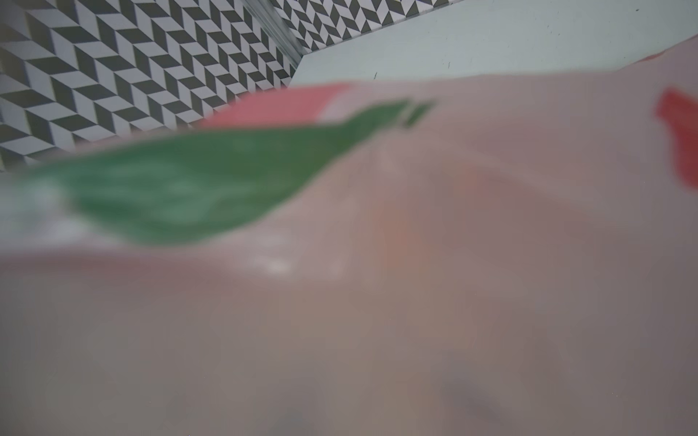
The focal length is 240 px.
Between pixel (85, 140) and pixel (454, 27), the lens is nearest to pixel (454, 27).
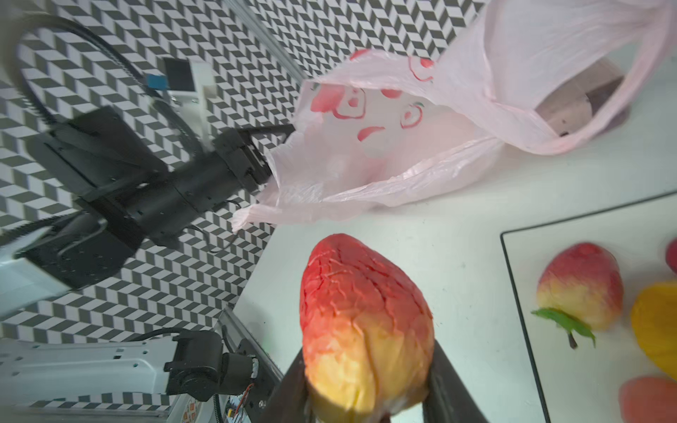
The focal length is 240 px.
Between pixel (321, 285) and pixel (97, 191), the lens is nearest to pixel (321, 285).
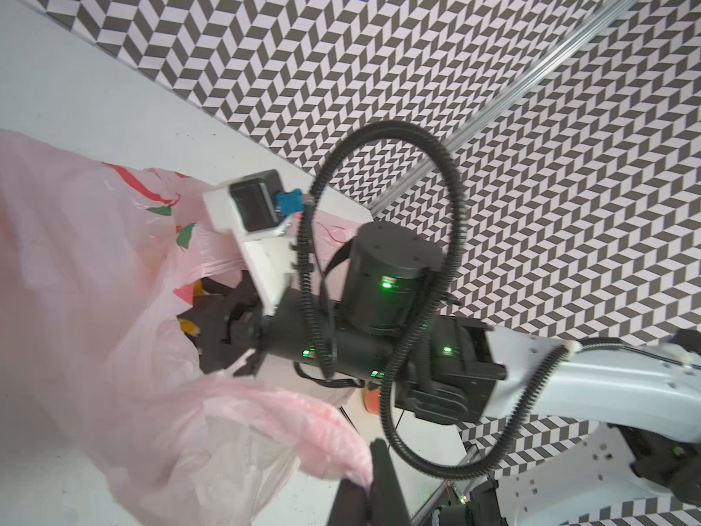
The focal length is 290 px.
Between pixel (115, 54) and pixel (582, 66), the lens is nearest to pixel (115, 54).
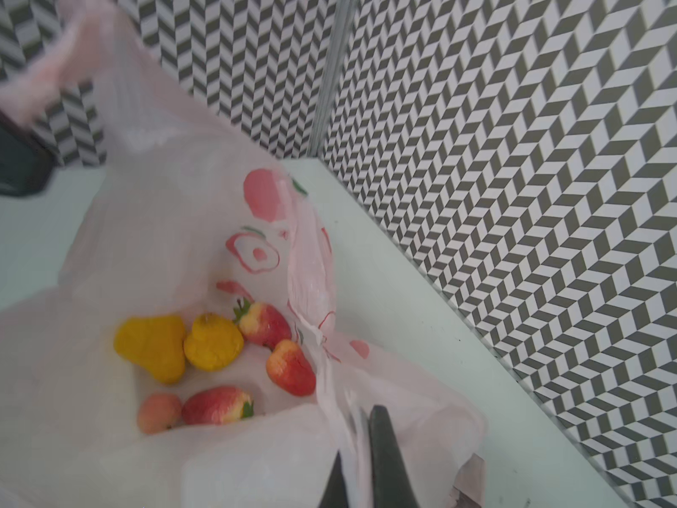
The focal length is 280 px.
Between pixel (386, 163) and pixel (214, 346), the lens is nearest to pixel (214, 346).
